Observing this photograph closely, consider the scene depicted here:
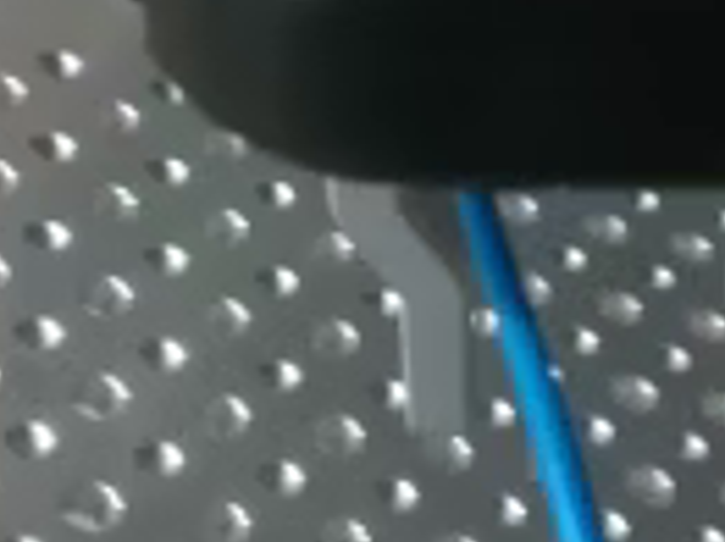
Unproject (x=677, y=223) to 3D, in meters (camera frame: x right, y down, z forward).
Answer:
(0.065, -0.010, 0.344)

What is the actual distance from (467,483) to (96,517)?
64 millimetres

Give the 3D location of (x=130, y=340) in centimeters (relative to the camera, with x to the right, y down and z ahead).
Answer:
(-3.8, 1.1, 27.8)

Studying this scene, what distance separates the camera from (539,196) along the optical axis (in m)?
0.334

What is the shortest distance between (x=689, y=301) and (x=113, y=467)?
0.414 ft

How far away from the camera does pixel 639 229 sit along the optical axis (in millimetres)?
339

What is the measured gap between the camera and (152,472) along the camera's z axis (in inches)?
10.57

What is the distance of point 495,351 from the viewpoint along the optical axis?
303 mm

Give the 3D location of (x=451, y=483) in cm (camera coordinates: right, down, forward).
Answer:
(1.5, 3.6, 28.4)

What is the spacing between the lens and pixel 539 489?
29.0 cm

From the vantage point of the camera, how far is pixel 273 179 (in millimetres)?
311

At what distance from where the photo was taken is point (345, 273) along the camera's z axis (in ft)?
0.996

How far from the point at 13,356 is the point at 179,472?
3.2 cm

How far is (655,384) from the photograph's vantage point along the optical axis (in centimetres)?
31.5

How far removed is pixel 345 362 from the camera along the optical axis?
29.1 centimetres
